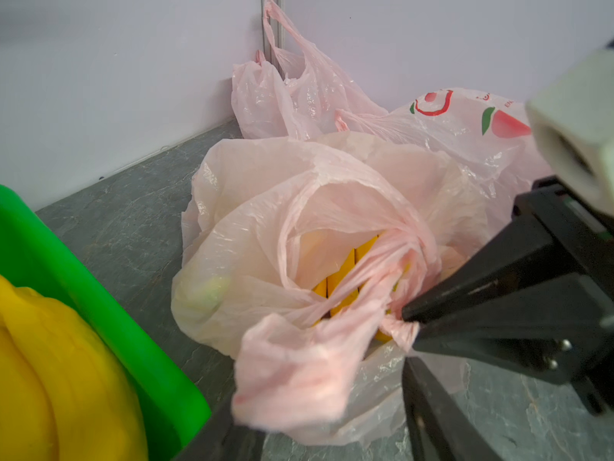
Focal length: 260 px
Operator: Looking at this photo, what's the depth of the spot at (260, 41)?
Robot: About 61.2 centimetres.
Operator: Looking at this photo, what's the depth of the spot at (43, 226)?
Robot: About 23.3 centimetres.
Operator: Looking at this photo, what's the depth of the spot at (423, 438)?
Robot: About 6.4 centimetres.
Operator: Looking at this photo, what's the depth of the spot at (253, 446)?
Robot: About 8.2 centimetres.
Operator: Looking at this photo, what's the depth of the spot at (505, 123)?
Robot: About 31.2 centimetres.
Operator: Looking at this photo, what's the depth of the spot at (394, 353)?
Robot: About 12.2 centimetres.
